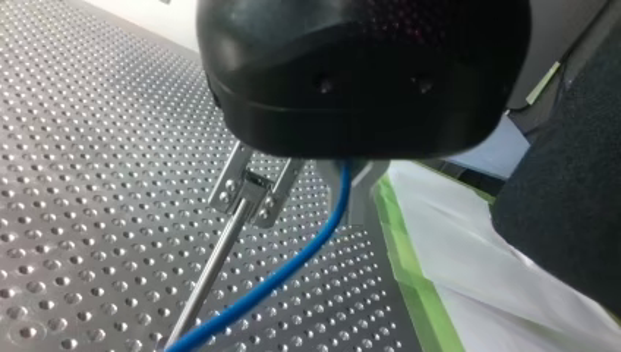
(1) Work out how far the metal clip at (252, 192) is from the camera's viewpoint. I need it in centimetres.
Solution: 20.1 centimetres
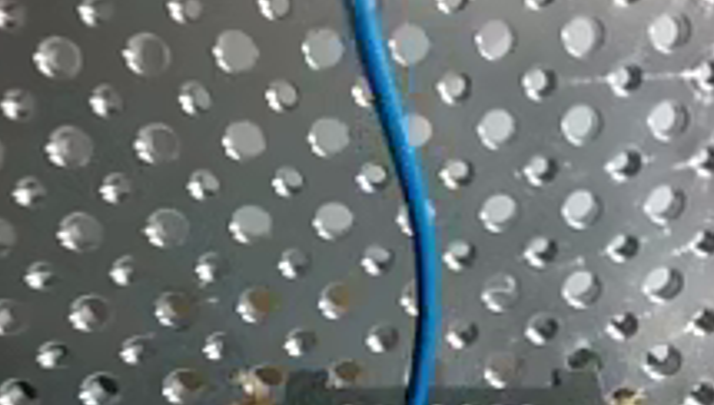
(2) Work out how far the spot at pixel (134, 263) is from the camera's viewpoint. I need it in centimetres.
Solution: 24.6 centimetres
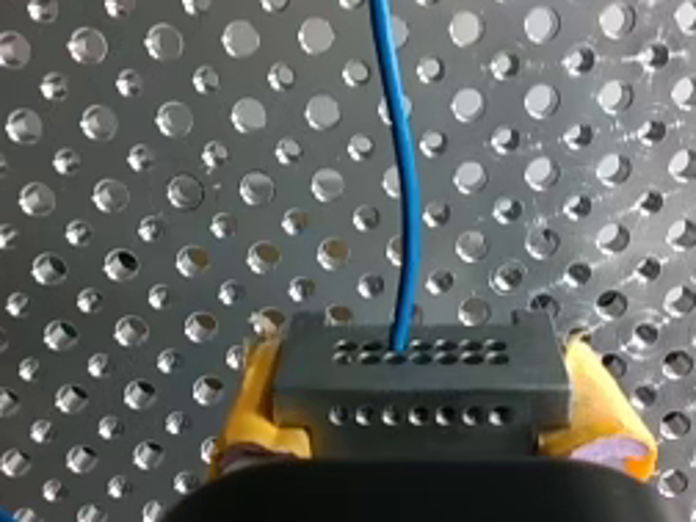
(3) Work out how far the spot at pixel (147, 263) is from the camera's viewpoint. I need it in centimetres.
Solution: 24.1 centimetres
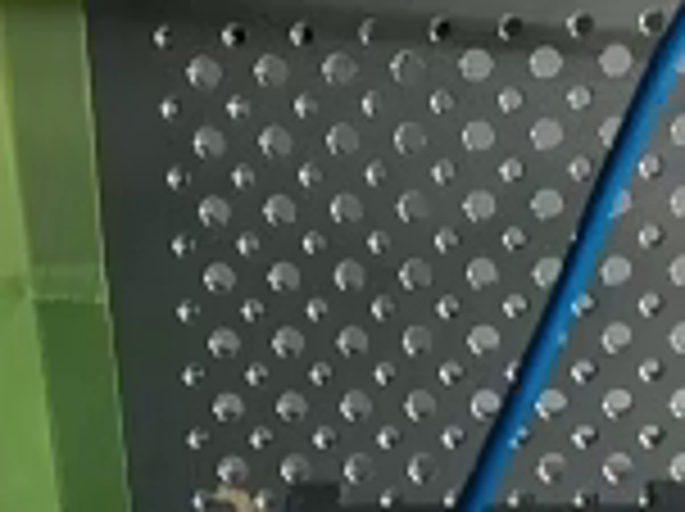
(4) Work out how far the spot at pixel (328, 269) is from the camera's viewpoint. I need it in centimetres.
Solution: 41.2 centimetres
